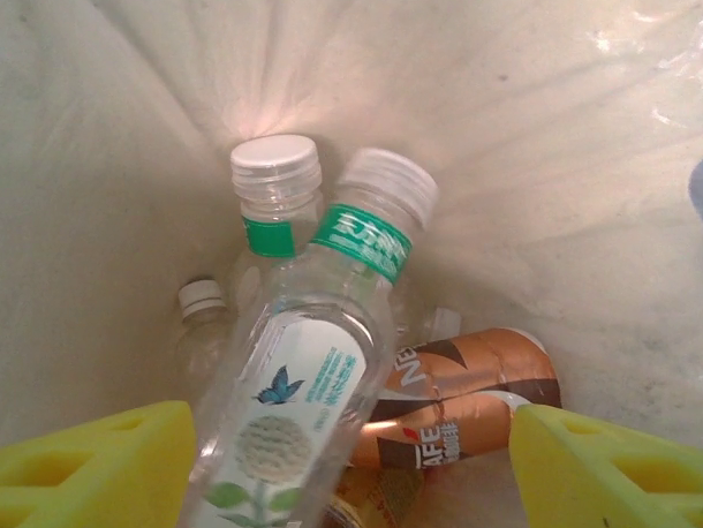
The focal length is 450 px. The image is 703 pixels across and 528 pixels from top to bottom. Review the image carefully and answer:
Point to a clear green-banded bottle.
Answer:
[312, 378]

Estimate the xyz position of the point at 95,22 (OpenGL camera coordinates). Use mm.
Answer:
(-65, 61, -110)

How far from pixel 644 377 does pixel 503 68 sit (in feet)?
0.456

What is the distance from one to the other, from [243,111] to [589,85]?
127 millimetres

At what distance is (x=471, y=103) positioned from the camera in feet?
0.589

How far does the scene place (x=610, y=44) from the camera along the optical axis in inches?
5.59

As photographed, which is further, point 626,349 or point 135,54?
point 626,349

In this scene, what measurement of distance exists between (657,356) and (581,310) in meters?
0.035

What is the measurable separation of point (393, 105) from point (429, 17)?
0.129 feet

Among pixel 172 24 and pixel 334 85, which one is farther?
pixel 334 85

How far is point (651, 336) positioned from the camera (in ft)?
0.602

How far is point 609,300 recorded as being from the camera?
19.5cm

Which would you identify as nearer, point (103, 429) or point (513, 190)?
point (103, 429)

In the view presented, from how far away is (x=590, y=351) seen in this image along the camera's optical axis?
0.208 m

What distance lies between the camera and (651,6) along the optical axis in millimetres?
130

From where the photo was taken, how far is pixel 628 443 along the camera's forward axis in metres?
0.072

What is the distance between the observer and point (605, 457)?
6.8cm

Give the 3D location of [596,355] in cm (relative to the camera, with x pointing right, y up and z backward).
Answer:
(11.2, -4.2, -20.6)
